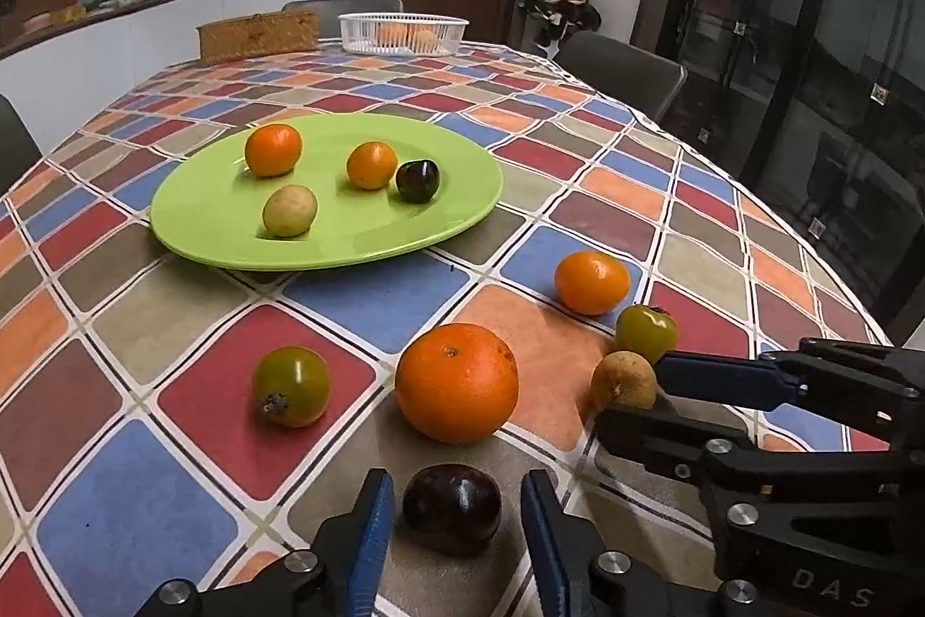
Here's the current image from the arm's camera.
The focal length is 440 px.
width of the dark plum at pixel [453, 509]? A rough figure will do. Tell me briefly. Approximately 3 cm.
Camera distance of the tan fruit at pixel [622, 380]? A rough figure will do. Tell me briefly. About 15 cm.
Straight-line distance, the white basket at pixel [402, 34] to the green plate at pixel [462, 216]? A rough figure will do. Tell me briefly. Somewhere around 64 cm.
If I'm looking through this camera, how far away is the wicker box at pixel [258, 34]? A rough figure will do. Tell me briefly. About 60 cm from the camera.
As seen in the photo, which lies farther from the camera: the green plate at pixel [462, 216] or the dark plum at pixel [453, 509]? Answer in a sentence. The farther one is the green plate.
